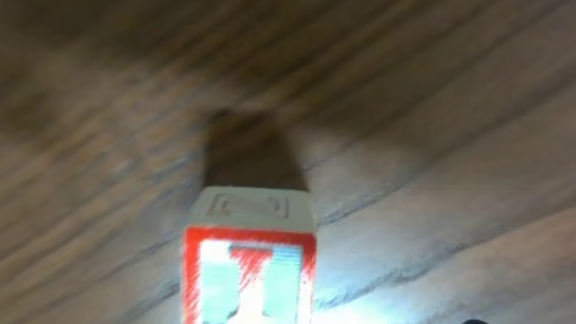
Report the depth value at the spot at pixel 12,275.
~133 mm
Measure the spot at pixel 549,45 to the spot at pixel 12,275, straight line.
~162 mm
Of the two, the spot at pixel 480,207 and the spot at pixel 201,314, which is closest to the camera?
the spot at pixel 201,314
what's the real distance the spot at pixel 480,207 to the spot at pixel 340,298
~46 mm
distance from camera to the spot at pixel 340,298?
~137 mm
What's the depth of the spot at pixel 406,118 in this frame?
~126 mm
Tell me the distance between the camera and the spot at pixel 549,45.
~123 mm
